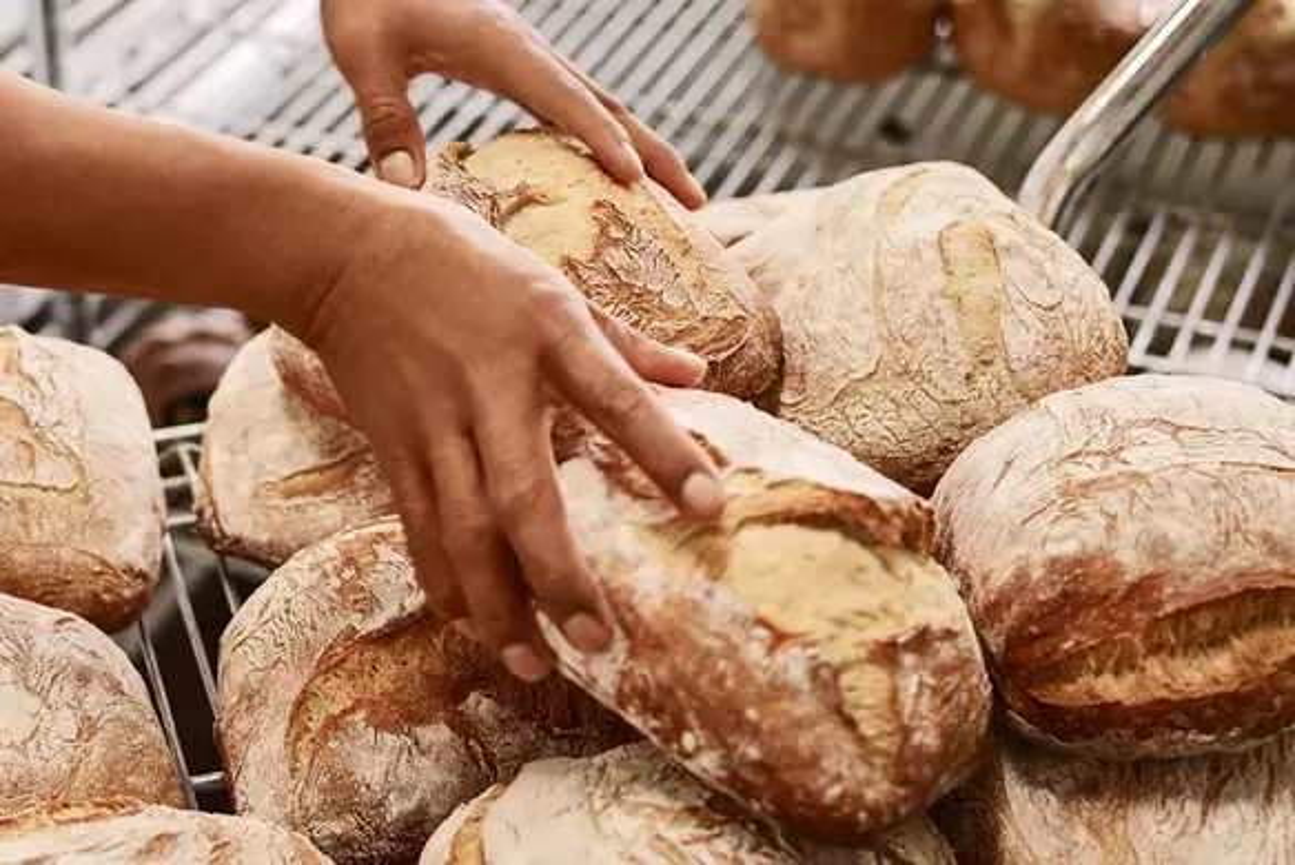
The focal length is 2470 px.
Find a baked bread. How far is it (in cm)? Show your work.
Location: (781, 626)
Edges: (595, 435), (936, 795)
Size in the image = sqrt((936 - 595)^2 + (795 - 435)^2) = 496 px
Physical size: about 15.5 cm
Distance = focal length * physical size / size in the image = 2470 * 15.5 / 496 = 77.2 cm
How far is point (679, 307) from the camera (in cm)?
96.0
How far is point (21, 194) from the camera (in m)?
0.74
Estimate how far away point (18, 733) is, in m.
0.89
